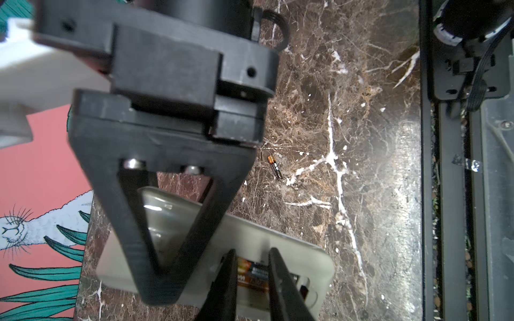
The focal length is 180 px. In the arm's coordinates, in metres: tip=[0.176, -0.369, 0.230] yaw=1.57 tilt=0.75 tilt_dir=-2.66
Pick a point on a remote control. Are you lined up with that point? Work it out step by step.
Remote control: at (250, 230)
Where the gripper would land if lowered vertically: (253, 256)
Offset right in the picture ≈ -0.002 m
Offset up in the picture ≈ 0.012 m
Picture right, in the arm's axes = (cos(yaw), sin(yaw)) = (cos(1.57), sin(1.57)) = (0.001, 1.000)
Picture up, in the arm's axes = (-sin(yaw), cos(yaw)) = (-1.000, 0.001)
Move = offset right · picture right + offset up · picture up = -0.002 · (0.001, 1.000) + 0.012 · (-1.000, 0.001) = (-0.012, -0.002) m
Target = tip + move = (0.176, -0.369) + (-0.012, -0.002) = (0.164, -0.371) m
Length of the move = √((-0.012)² + (-0.002)²) = 0.012 m
Lined up (within 0.02 m)? 0.012 < 0.02, so yes
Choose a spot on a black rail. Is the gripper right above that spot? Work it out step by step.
Black rail: at (429, 166)
Where the gripper would land if lowered vertically: (253, 256)
Offset right in the picture ≈ 0.168 m
Offset up in the picture ≈ 0.062 m
Picture right, in the arm's axes = (cos(yaw), sin(yaw)) = (cos(1.57), sin(1.57)) = (0.001, 1.000)
Picture up, in the arm's axes = (-sin(yaw), cos(yaw)) = (-1.000, 0.001)
Move = offset right · picture right + offset up · picture up = 0.168 · (0.001, 1.000) + 0.062 · (-1.000, 0.001) = (-0.062, 0.168) m
Target = tip + move = (0.176, -0.369) + (-0.062, 0.168) = (0.114, -0.201) m
Length of the move = √((-0.062)² + 0.168²) = 0.179 m
Lined up (within 0.02 m)? 0.179 ≥ 0.02, so no
